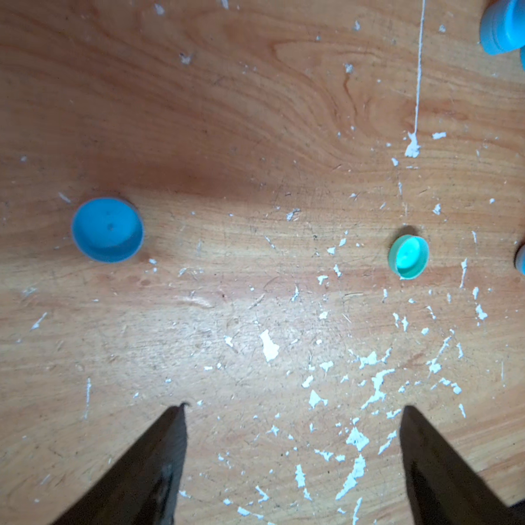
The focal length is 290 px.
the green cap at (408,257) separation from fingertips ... 13.5 centimetres
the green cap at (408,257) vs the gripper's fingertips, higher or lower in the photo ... higher
